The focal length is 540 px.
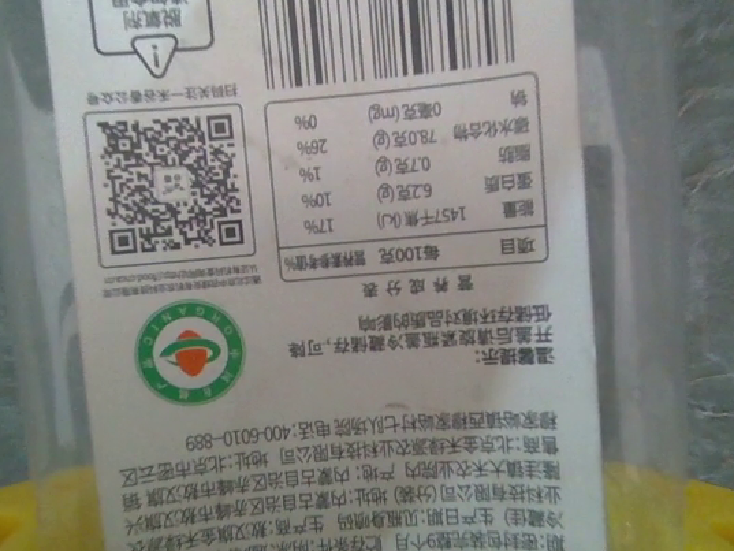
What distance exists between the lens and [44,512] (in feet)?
0.23

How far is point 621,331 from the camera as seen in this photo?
132 mm

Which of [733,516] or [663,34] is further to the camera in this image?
[663,34]

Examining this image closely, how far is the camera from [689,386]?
13.1 cm

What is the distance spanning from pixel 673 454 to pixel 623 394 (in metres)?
0.02

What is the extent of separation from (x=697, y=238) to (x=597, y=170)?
30 mm

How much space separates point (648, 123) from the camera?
0.436 ft

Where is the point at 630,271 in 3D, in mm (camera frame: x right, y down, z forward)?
(66, -1, 132)

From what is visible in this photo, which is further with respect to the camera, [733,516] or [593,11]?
[593,11]

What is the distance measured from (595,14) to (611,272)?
0.07 metres

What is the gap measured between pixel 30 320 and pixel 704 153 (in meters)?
0.18

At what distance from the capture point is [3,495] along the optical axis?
7.7cm

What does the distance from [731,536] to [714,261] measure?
0.09 meters

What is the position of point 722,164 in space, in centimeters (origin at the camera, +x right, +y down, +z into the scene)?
(8.8, -2.8, 13.2)

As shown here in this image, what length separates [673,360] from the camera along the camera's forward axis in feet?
0.43

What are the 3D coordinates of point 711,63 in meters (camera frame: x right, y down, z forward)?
(0.086, -0.053, 0.132)

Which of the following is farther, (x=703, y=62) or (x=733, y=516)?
(x=703, y=62)

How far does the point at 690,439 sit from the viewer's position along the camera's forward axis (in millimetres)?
130

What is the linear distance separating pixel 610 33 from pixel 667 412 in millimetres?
96

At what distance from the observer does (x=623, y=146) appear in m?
0.13

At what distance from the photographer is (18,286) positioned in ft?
0.47
